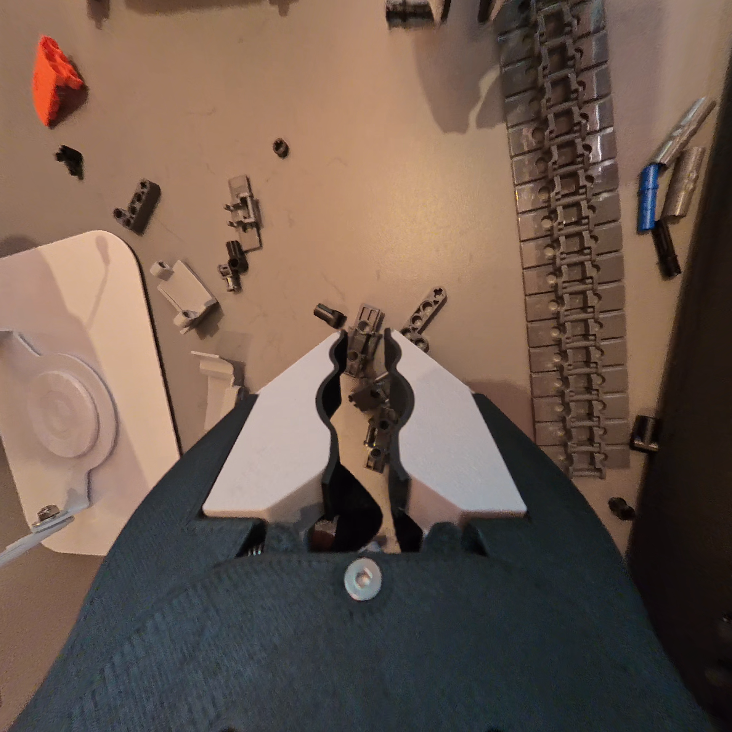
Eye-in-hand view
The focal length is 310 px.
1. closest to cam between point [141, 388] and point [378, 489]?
Point [378, 489].
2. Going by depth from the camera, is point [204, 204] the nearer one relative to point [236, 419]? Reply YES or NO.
NO.
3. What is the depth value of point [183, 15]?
Roughly 16.2 centimeters.
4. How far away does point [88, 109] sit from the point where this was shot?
Roughly 18.5 centimeters.
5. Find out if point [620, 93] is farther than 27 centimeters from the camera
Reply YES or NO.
NO.
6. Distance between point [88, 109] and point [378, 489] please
Roughly 28.5 centimeters.
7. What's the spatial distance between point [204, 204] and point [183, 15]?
Roughly 9.4 centimeters.
